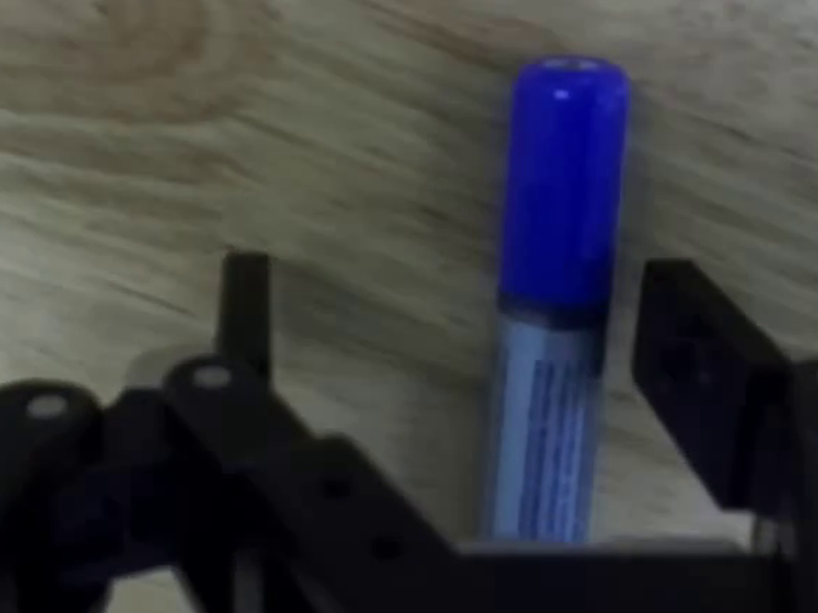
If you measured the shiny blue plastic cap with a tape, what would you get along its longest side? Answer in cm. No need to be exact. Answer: 4
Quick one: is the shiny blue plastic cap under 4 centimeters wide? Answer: yes
